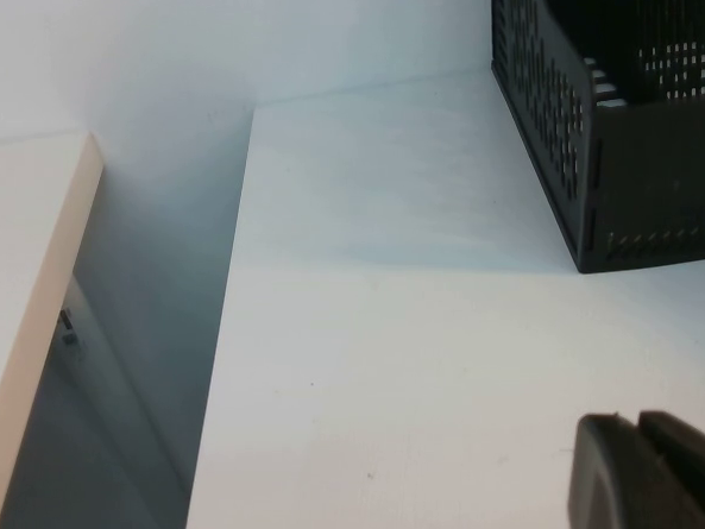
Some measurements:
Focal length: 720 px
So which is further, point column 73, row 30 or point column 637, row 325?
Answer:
point column 73, row 30
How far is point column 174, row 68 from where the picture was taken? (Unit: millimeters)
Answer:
557mm
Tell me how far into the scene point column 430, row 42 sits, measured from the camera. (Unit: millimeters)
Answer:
561mm
